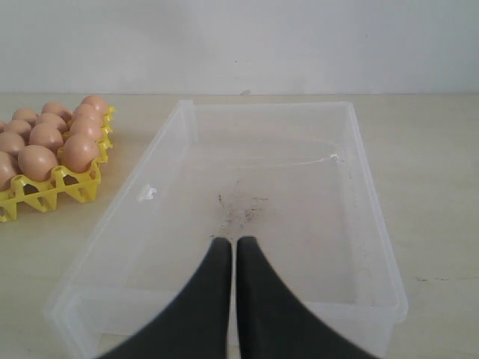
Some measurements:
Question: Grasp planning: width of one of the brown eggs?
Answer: Width-wise, one of the brown eggs comes in at 4.6 centimetres.

